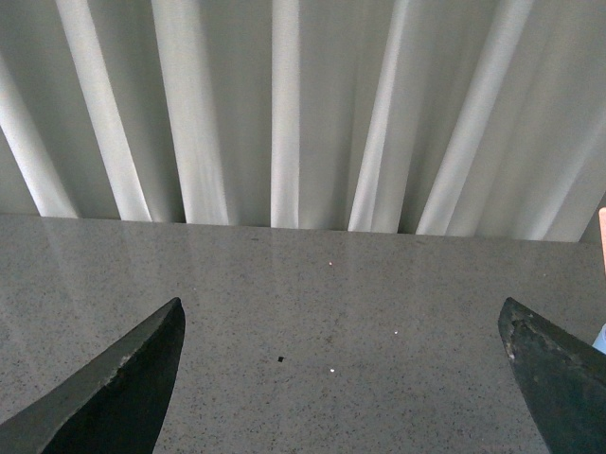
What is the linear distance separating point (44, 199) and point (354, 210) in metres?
0.539

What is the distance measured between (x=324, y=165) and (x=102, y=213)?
1.416 ft

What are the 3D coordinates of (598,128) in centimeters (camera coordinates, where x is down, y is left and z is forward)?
(-14.5, -41.2, 51.9)

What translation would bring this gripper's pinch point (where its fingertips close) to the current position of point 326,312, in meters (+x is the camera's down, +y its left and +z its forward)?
(0.081, -0.022, 0.379)

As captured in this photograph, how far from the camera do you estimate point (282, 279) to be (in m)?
0.536

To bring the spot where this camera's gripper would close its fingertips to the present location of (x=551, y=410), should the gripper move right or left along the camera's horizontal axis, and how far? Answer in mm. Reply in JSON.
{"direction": "right", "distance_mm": 45}

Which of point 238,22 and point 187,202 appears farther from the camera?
point 187,202

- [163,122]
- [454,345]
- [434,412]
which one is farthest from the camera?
[163,122]

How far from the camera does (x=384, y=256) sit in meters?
0.589

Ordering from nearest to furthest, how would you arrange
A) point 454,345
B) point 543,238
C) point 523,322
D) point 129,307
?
point 523,322 → point 454,345 → point 129,307 → point 543,238

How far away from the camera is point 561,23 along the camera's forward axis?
0.468m

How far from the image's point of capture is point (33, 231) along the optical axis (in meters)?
0.637

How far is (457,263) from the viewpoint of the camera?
0.578 meters

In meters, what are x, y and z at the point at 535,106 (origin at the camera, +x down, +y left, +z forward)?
(-0.180, -0.334, 0.535)

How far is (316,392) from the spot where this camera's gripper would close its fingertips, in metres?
0.313

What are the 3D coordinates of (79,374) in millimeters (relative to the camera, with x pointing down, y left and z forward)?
(26, 41, 69)

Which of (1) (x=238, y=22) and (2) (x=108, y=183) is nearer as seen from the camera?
(1) (x=238, y=22)

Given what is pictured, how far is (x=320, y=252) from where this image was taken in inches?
23.46

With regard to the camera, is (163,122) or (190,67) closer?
(190,67)

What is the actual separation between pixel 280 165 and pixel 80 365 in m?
0.368

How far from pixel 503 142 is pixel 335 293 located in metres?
0.331

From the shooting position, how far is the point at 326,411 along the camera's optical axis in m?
0.363

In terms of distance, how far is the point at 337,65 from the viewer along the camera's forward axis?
20.41 inches

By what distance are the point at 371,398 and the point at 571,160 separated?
464 mm

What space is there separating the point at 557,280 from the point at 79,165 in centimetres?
78.6

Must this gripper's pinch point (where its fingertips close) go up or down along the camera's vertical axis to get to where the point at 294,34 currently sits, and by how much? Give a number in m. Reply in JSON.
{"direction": "up", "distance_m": 0.268}

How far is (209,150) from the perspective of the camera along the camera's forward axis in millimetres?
570
